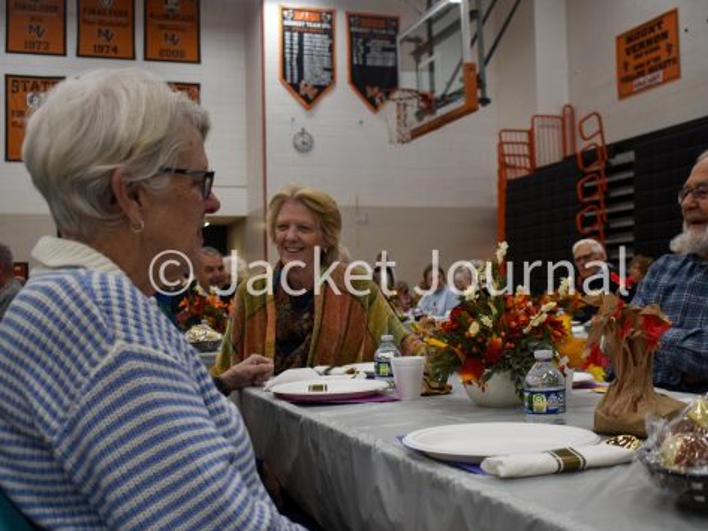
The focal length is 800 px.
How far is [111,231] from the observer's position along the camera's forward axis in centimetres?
111

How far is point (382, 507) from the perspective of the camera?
139 centimetres

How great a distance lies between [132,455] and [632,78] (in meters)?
9.44

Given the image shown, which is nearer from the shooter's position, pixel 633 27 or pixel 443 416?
pixel 443 416

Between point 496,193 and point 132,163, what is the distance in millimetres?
10783

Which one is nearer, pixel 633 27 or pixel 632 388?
pixel 632 388

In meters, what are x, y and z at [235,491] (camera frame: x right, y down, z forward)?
(-0.14, 0.26, 0.92)

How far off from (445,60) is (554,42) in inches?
107

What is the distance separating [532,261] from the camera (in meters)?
10.4

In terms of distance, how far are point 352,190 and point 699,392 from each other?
883 centimetres

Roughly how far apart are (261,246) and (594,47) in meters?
4.99

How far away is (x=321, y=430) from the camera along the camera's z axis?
1.71 m

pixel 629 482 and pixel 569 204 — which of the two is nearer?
pixel 629 482

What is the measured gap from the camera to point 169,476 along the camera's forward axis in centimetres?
88

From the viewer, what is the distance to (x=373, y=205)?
1099 cm

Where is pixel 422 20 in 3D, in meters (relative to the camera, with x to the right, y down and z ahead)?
(0.76, -2.70, 8.75)

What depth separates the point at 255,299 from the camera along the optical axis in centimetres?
279

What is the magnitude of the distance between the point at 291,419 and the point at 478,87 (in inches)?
268

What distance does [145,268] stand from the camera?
116cm

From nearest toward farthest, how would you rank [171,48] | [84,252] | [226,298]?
[84,252] < [226,298] < [171,48]

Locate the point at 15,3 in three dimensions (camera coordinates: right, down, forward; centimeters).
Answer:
(-441, -342, 1062)

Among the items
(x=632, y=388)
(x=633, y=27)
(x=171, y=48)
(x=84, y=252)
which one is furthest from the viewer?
(x=171, y=48)

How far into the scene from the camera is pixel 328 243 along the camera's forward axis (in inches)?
119
